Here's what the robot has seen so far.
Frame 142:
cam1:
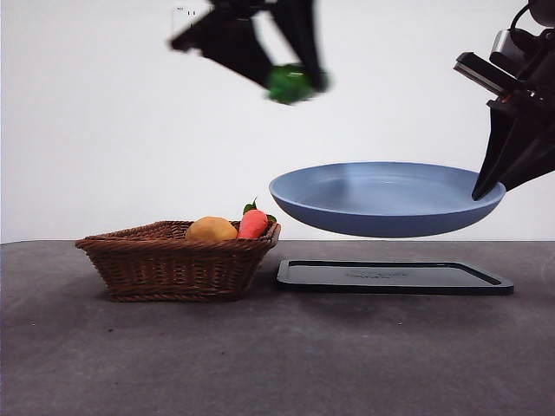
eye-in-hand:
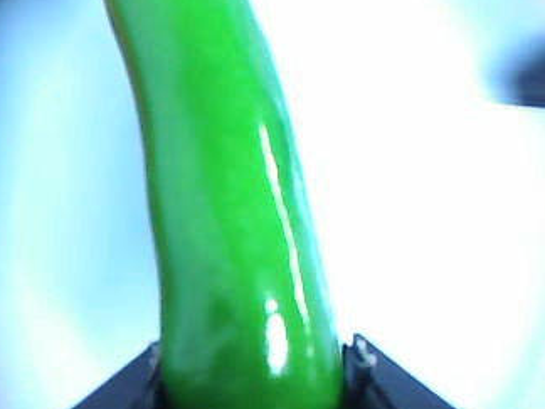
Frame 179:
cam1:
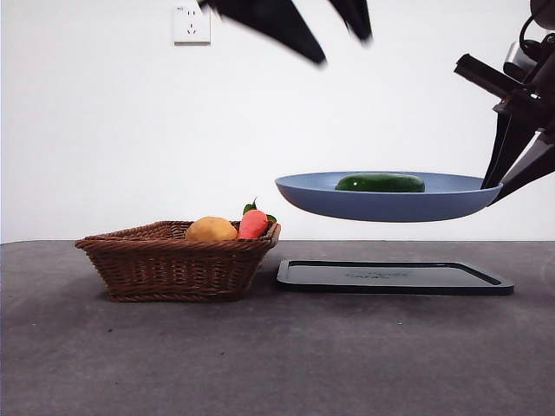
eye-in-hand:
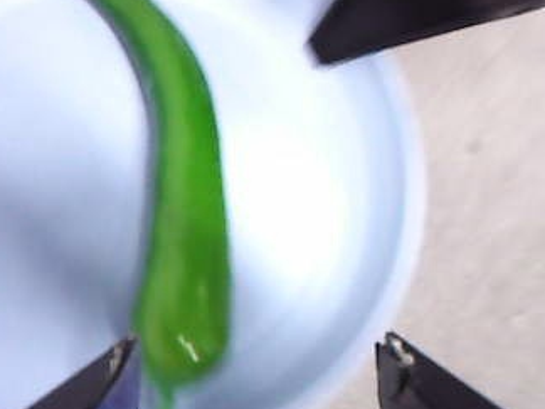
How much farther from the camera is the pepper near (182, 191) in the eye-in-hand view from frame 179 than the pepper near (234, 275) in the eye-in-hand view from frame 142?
161 millimeters
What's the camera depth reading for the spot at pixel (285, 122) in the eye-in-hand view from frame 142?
116 millimeters
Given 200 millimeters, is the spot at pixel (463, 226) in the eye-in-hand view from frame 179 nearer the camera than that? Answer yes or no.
no
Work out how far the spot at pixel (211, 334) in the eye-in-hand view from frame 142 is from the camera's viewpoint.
104 millimeters
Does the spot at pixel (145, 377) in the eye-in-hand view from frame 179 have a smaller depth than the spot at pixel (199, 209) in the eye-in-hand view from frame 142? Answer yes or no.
no
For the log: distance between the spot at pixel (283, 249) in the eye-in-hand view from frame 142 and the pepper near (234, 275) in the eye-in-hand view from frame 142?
8 millimeters
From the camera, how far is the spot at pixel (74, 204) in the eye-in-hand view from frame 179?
291 millimeters
